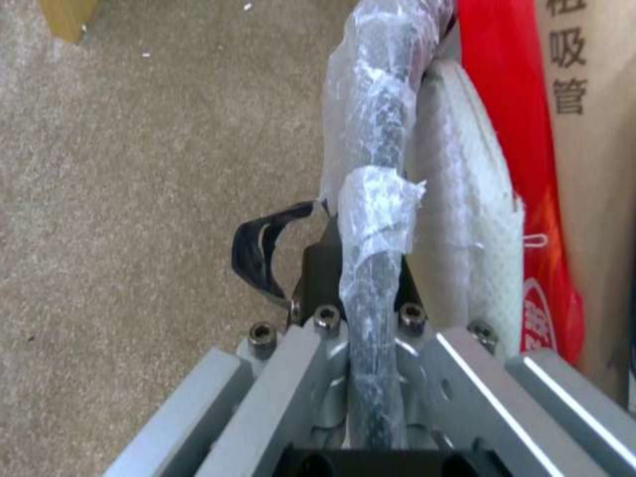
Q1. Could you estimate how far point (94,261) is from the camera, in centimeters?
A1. 33.0

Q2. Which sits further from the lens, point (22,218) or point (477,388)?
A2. point (22,218)

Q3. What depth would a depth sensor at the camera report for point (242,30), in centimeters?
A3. 46.0

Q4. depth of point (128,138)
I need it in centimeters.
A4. 37.4

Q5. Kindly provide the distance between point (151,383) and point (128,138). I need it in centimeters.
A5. 21.1

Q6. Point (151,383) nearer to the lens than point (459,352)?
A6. no

